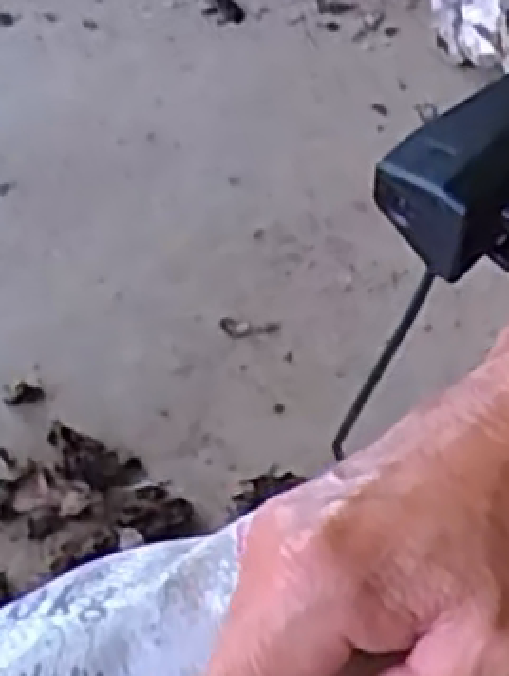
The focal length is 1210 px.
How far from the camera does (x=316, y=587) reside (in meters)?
0.243

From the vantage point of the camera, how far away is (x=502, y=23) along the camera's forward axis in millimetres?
1152

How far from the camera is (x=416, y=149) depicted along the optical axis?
0.292 m

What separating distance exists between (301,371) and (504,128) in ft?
2.257

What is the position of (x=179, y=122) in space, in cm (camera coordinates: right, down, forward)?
(-7.3, -21.1, 120.7)

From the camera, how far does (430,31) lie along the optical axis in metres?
1.302

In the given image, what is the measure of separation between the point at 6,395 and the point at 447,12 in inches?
24.35

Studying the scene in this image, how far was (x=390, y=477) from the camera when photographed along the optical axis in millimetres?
261

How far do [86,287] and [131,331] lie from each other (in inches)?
2.95

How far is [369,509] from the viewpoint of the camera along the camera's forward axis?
25.0 centimetres

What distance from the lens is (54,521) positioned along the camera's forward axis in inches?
33.26

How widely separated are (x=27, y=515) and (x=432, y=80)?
2.153 ft

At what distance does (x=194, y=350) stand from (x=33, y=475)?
187mm

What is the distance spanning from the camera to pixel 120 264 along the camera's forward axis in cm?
105.4

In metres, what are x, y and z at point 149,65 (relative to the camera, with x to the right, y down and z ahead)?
(-0.107, -0.279, 1.269)

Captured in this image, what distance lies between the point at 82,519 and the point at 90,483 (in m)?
0.032

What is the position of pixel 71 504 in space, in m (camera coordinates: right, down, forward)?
(-0.128, 0.117, 0.852)

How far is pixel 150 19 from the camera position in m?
1.334
